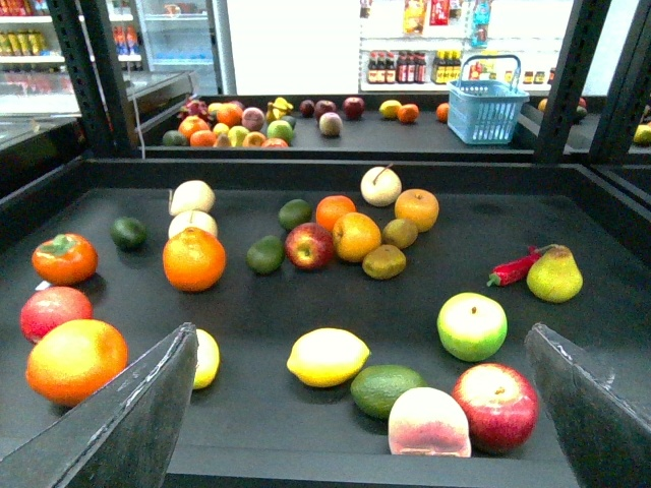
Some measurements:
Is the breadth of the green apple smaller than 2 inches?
no
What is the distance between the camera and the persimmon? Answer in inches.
26.3
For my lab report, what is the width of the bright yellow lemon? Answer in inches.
3.1
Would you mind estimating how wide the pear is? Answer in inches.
3.2
